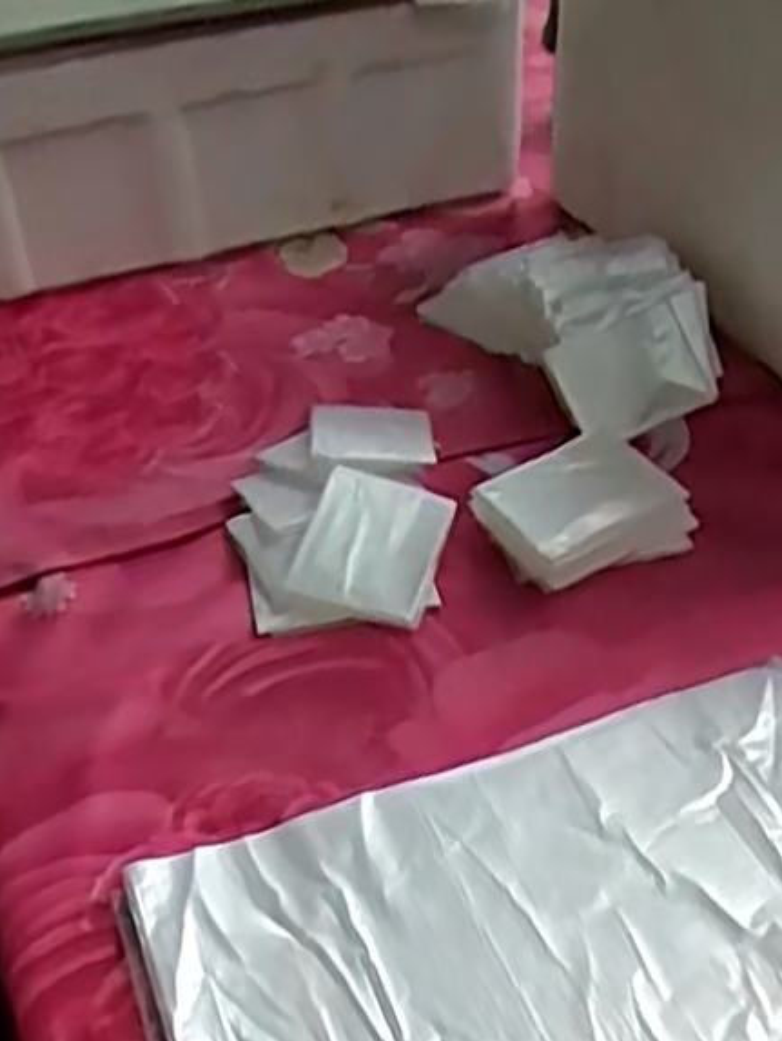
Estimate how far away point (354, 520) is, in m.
0.632
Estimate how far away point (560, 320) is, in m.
0.729
